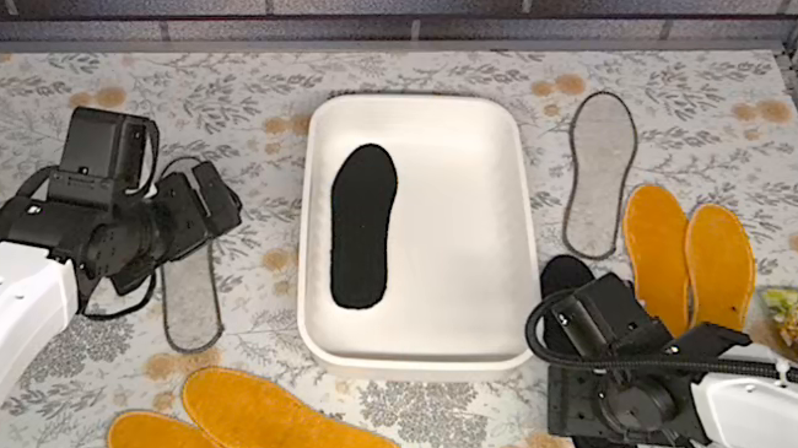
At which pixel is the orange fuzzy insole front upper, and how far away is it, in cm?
(241, 414), 90.1 cm
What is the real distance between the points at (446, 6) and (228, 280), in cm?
49.3
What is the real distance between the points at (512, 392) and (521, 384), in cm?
1.2
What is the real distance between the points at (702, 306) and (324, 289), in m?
0.41
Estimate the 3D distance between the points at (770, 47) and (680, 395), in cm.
77.7
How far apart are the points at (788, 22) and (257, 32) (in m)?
0.75
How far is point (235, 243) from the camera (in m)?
1.04
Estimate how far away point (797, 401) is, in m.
0.56
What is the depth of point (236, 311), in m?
0.98
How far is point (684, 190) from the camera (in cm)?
109.0
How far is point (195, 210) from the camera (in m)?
0.77
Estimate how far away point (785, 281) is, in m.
1.01
